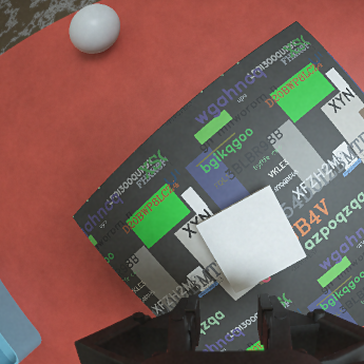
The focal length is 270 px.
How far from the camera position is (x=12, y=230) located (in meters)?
0.221

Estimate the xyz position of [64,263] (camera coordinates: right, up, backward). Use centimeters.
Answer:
(-10.2, -6.6, -20.8)

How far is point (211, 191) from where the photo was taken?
159 millimetres

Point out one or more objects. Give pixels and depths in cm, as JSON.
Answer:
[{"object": "tray", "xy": [0, 317], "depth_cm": 19.6}, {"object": "ball", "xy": [94, 29], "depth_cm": 16.3}, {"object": "box", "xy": [311, 172], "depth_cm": 14.7}, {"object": "tile", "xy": [251, 240], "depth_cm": 14.5}]

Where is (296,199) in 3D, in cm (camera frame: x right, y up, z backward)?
(6.8, -1.0, -14.9)

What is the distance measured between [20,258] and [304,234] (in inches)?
9.58

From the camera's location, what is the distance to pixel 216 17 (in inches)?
7.08

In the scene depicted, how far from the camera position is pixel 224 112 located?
15.7 cm

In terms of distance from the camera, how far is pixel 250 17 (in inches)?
6.87

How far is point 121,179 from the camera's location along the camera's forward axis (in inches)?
6.72

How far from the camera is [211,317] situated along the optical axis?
16.0 cm

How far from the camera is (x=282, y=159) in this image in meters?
0.150
